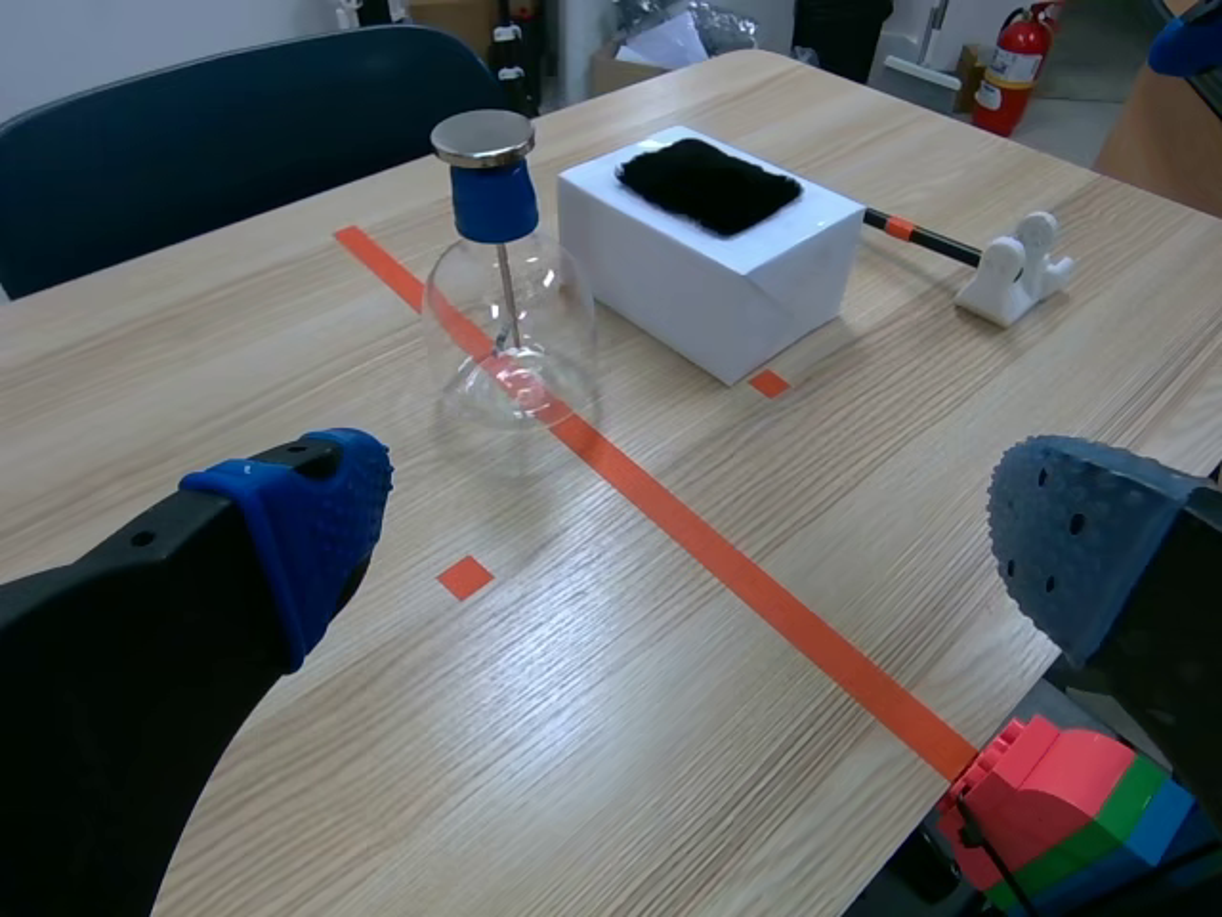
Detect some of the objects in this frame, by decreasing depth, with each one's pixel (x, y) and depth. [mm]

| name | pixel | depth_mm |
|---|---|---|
| cardboard box | [970, 67] | 2319 |
| cardboard box | [608, 73] | 2288 |
| red fire extinguisher | [1024, 44] | 2146 |
| dark blue chair | [100, 178] | 551 |
| black stick | [904, 230] | 525 |
| white plastic holder | [1014, 274] | 464 |
| white box | [728, 306] | 414 |
| glass jar | [510, 329] | 372 |

